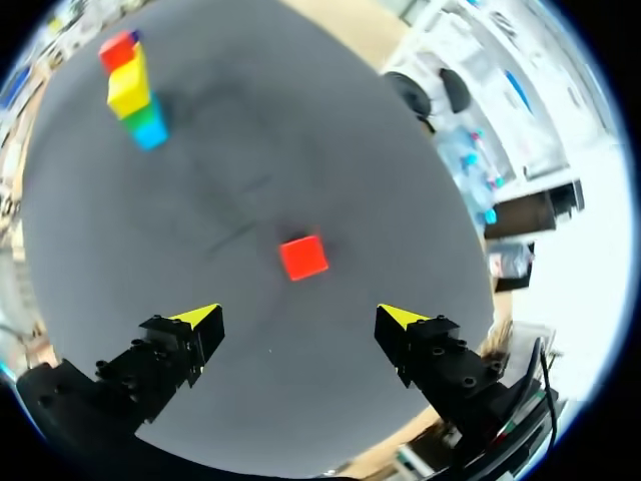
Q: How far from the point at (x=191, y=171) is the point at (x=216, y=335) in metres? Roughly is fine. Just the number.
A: 0.16
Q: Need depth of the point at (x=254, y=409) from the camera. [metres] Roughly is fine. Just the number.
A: 0.17
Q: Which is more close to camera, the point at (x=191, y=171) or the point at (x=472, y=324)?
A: point at (x=191, y=171)
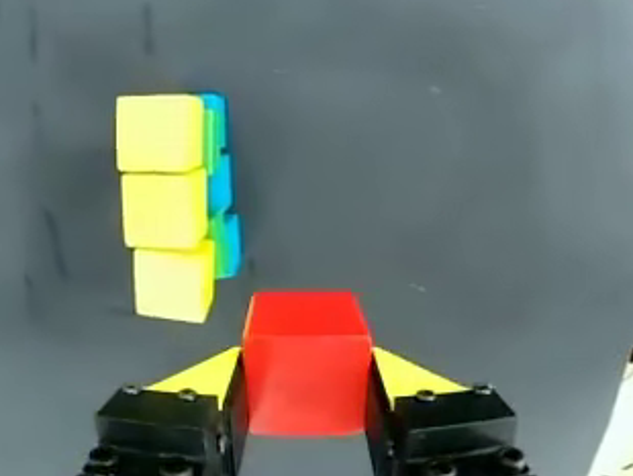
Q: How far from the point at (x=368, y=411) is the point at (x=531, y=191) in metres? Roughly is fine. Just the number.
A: 0.23
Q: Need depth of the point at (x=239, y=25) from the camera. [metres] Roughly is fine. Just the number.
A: 0.23
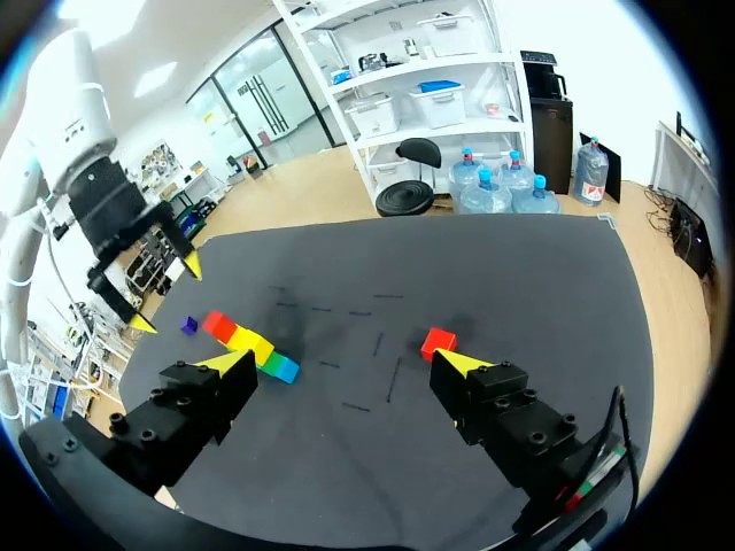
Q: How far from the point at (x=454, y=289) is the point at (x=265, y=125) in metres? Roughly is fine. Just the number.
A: 3.96
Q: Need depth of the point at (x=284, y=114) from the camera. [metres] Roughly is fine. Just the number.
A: 2.99
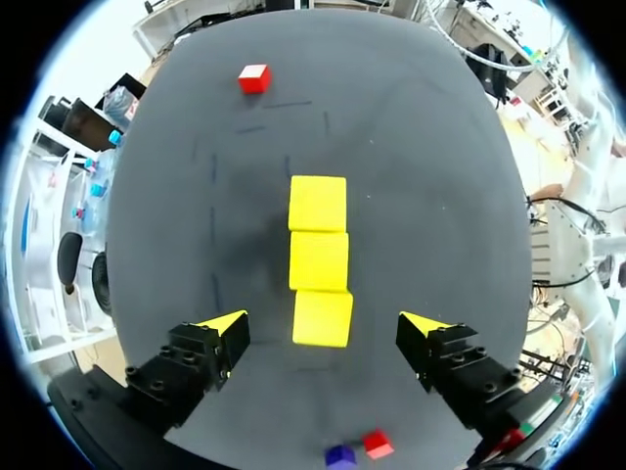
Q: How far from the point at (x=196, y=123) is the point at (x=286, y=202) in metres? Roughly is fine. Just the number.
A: 0.18
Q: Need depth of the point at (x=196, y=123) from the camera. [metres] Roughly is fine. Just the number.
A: 0.20
